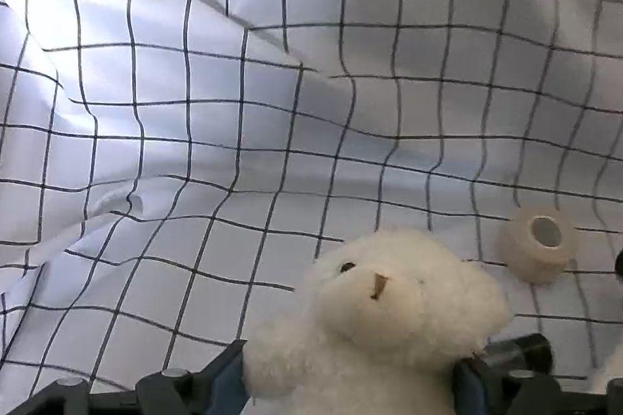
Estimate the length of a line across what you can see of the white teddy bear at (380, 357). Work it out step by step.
True span ≈ 5.8 cm
Opposite edges: (243, 357), (461, 357)
Apparent span = 461 - 243 = 218 px
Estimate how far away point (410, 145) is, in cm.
32.0
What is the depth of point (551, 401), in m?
0.084
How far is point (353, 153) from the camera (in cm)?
32.4
